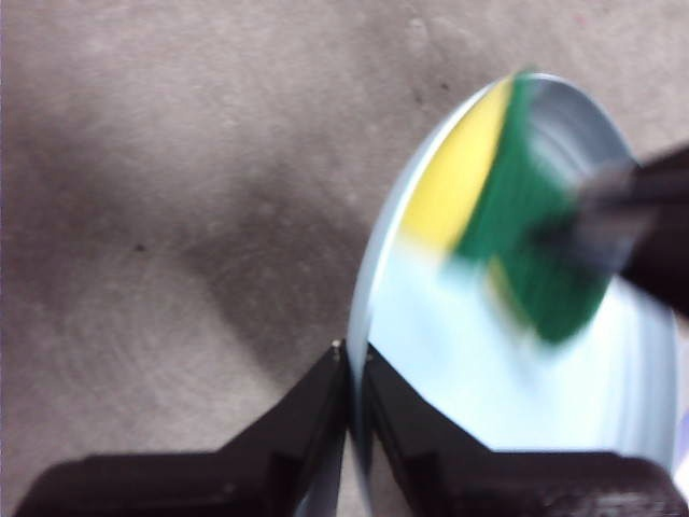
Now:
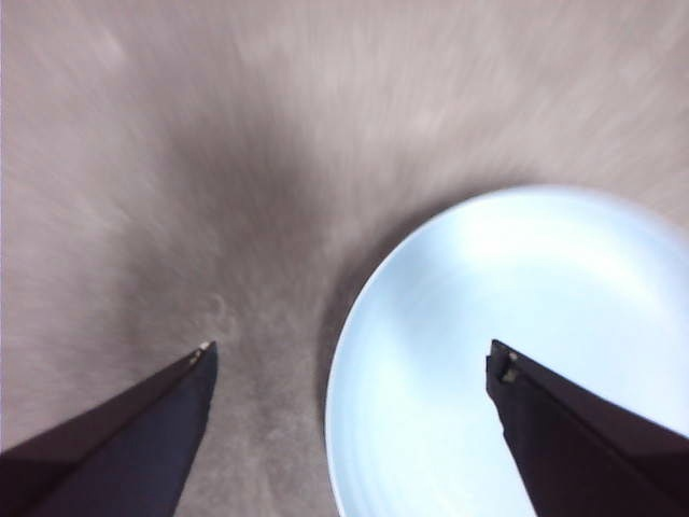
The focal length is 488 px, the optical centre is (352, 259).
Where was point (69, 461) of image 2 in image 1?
on the gripper
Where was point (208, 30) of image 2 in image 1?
out of view
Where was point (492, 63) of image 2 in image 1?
out of view
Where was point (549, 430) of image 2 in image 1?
on the gripper
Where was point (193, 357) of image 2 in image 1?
on the gripper
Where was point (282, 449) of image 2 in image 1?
out of view
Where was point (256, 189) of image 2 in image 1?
out of view
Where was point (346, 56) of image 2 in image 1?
out of view
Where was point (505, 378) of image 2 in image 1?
on the gripper
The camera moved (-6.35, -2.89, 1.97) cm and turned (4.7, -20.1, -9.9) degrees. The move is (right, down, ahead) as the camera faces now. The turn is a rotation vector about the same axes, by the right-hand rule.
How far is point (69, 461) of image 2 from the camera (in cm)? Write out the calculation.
Match in image 1: it moves with the camera, so can't triangulate
Estimated depth ~ 7.5 cm
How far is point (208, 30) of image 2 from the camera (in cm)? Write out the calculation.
Match in image 1: out of view, so can't triangulate
Estimated depth ~ 26.3 cm
